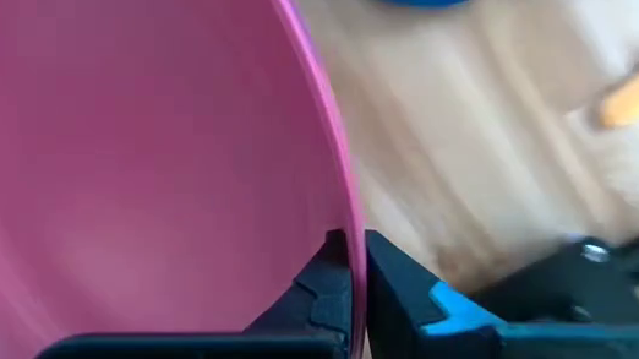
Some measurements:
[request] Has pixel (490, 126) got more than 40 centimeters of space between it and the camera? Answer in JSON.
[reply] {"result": false}
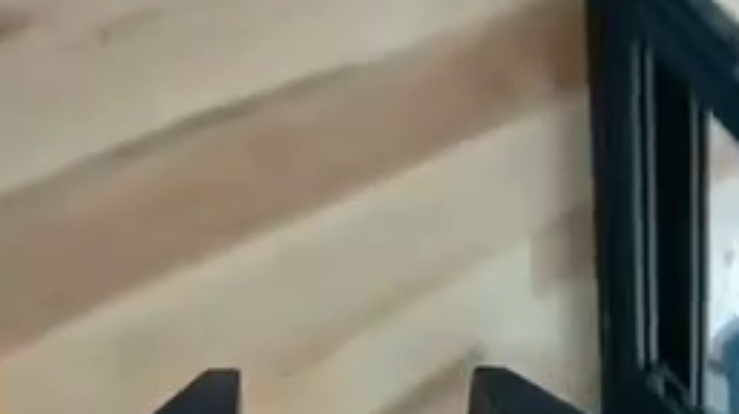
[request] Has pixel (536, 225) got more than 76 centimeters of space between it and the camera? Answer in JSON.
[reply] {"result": false}
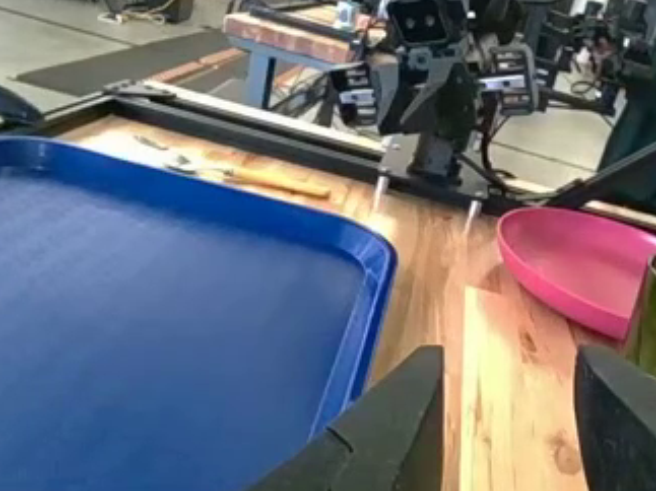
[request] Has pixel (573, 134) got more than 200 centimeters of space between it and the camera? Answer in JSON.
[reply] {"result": true}
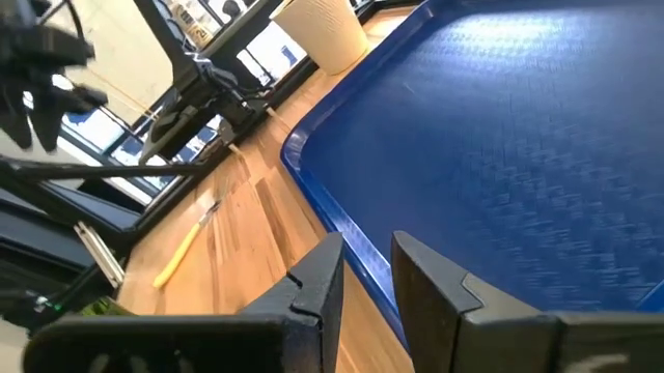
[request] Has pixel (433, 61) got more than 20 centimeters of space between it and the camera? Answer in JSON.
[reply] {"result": true}
